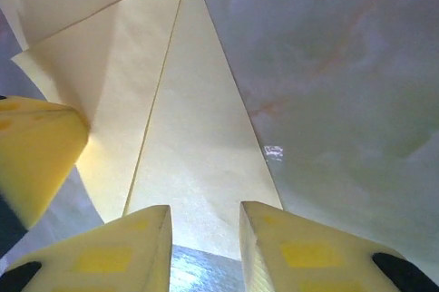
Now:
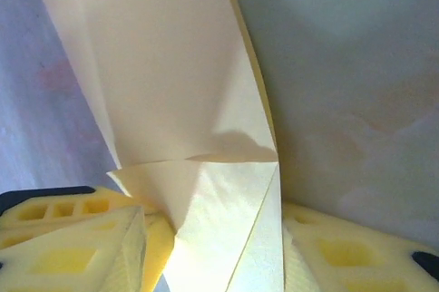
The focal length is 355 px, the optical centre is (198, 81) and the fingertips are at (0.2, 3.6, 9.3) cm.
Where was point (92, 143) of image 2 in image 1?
[1, 37]
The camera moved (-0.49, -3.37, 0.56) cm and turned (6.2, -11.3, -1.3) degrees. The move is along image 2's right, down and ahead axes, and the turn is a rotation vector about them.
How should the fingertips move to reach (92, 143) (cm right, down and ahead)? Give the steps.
Same point in image 1: (1, 37)
Lens distortion: small
Without the rotation = (1, 37) rotated by (-6.2, 11.3, 1.3) degrees = (86, 74)
Parallax in y = 74 - 143 = -69 px
Pixels from centre = 74 - 81 = -7 px
Depth = (focal length * move down - pixels from centre * move ahead) / parallax = (355 * (-3.37) - (-7) * 0.56) / (-69) = (-1196.35 - (-3.92)) / (-69) = -1192.43 / (-69) = 17.3 cm
Right of the camera = (x - centre x) * depth / focal length = (92 - 198) * 17.3 / 355 = -5.2 cm
Down from the camera = (y - centre y) * depth / focal length = (143 - 81) * 17.3 / 355 = 3.0 cm
Offset = (right, down, depth) - fingertips = (-5.2, 3.0, 17.3) - (0.2, 3.6, 9.3) = (-5.4, -0.6, 8.0) cm
Between the fingers? no
